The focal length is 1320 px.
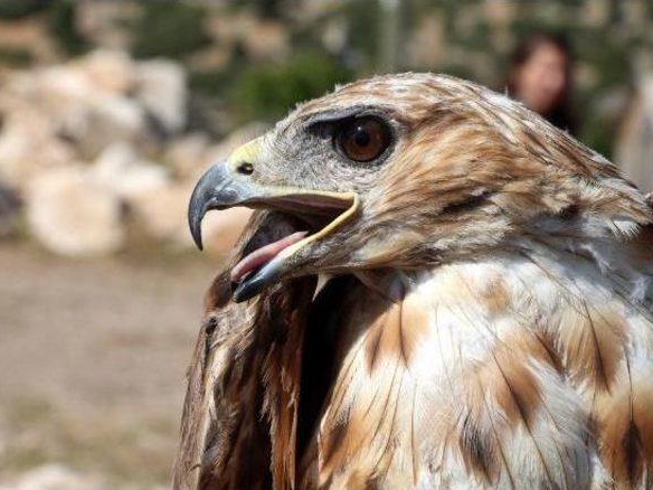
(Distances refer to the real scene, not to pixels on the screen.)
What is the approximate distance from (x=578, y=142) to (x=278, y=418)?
802 millimetres

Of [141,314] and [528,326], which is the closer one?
[528,326]

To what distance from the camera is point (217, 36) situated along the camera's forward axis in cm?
4569

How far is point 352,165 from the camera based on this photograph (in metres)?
2.46

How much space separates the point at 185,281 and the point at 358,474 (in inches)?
397

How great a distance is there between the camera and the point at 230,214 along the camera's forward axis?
496 inches

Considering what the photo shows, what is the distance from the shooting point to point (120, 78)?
67.8 ft

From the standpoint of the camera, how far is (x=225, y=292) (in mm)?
2656

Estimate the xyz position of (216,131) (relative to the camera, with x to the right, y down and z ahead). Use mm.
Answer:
(-1806, -1861, 21656)

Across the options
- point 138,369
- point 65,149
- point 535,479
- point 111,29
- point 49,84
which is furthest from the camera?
point 111,29

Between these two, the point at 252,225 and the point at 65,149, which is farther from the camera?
the point at 65,149

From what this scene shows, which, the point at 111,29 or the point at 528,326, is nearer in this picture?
the point at 528,326

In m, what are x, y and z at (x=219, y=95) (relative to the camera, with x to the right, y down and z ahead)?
(-2.39, -3.35, 29.62)

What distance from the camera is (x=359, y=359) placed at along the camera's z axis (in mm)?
2514

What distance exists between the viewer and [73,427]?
8.20 meters

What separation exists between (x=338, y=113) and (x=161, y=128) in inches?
676

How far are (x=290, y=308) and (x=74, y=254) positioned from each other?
1073cm

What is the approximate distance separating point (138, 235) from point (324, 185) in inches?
443

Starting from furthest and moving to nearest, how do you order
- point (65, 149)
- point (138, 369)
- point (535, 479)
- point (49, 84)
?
point (49, 84) → point (65, 149) → point (138, 369) → point (535, 479)

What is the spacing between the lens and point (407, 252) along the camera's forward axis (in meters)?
2.39

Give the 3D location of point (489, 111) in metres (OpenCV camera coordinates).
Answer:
(0.30, -0.25, 2.43)

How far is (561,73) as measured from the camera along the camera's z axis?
5824mm

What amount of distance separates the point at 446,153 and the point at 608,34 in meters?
40.7
